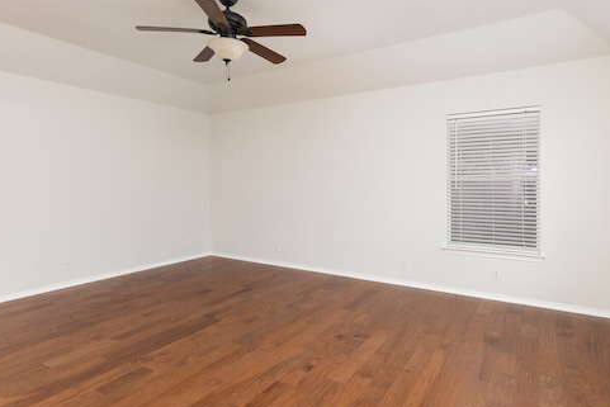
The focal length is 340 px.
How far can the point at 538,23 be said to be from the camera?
3.13m

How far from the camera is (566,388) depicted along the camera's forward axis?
2294mm

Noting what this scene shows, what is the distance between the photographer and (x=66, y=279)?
4.74 metres

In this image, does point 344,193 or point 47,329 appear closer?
point 47,329

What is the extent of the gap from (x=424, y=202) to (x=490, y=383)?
2.42m

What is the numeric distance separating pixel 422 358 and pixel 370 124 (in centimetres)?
312

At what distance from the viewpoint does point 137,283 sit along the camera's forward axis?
16.0 ft

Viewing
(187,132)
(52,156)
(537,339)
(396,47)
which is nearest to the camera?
(537,339)

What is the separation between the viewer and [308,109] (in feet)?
17.6

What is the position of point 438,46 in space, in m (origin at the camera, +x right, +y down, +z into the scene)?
(1.47, -1.74, 3.67)

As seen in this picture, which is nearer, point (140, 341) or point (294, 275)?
point (140, 341)

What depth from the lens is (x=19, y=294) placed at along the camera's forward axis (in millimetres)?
4286

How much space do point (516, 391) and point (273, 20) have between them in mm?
3620

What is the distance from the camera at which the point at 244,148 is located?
6159mm

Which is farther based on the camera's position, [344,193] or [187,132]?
[187,132]

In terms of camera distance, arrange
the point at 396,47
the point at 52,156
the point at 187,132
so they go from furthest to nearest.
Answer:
the point at 187,132, the point at 52,156, the point at 396,47

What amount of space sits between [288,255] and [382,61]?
328 cm

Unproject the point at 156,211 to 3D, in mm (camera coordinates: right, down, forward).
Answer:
(-2462, 111, 5816)

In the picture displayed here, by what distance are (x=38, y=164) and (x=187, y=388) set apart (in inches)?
146

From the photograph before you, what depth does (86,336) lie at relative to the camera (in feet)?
10.5

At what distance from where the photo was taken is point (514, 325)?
3291 mm

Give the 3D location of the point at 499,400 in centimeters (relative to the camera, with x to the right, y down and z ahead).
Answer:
(122, 123, 220)

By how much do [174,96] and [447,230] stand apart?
4.62m
